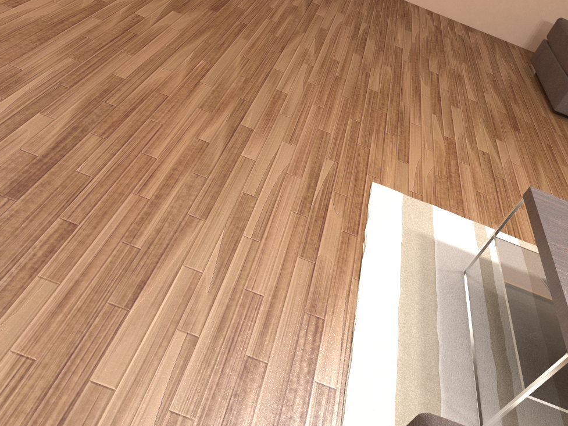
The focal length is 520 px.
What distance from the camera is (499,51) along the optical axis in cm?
565

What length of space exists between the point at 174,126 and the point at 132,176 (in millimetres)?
496

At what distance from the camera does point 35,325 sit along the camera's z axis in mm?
1643

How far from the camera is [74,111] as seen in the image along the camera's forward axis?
2523mm

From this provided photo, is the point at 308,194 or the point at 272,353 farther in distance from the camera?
the point at 308,194

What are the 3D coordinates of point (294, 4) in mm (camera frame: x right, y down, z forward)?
(96, -1912, 4716)

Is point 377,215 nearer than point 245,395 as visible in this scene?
No

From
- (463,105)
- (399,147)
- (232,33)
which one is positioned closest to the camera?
(399,147)

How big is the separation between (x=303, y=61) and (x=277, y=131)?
42.3 inches

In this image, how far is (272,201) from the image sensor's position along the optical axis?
2487mm

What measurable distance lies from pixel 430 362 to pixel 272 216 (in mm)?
928

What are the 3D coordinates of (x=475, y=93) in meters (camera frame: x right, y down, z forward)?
(1.65, -1.03, 4.45)

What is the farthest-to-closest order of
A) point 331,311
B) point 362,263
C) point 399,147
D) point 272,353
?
1. point 399,147
2. point 362,263
3. point 331,311
4. point 272,353

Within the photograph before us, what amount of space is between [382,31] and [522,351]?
3.78 metres

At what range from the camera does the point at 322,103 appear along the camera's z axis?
11.2 ft

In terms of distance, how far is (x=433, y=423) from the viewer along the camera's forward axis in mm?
924

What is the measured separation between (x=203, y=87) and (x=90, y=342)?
1856 mm

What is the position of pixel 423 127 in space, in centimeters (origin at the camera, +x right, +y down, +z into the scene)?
(98, -60, 362)

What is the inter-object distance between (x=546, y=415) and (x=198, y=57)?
2748 mm

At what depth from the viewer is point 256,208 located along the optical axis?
7.91 feet

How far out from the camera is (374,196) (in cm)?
278

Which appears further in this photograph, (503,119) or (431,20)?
(431,20)

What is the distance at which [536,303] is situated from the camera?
2.09 m
